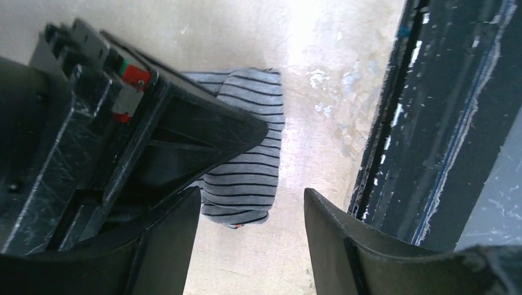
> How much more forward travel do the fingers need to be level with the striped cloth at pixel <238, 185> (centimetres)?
Around 1.2 cm
